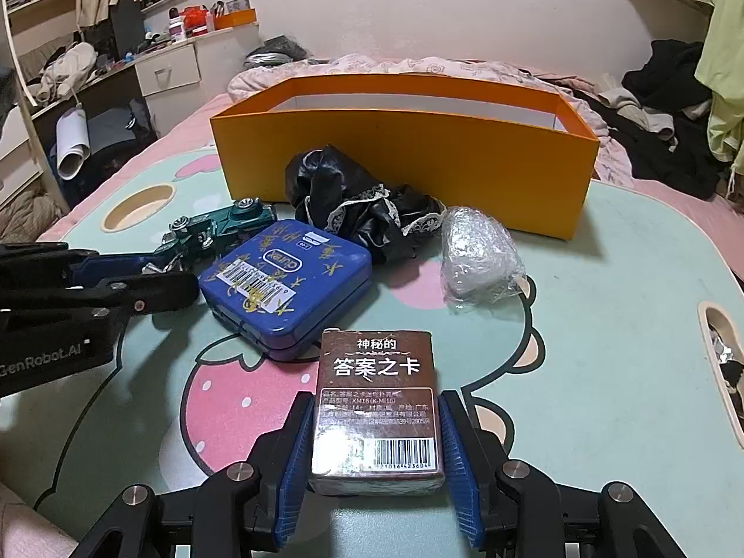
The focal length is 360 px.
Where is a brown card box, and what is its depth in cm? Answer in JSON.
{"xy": [376, 430], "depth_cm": 10.3}
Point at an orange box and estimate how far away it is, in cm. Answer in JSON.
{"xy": [510, 152], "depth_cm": 16.4}
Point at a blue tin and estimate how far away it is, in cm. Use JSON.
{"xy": [295, 276], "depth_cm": 15.3}
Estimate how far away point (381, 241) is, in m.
0.168
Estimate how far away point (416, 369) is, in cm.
11.6
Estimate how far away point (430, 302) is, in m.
0.168
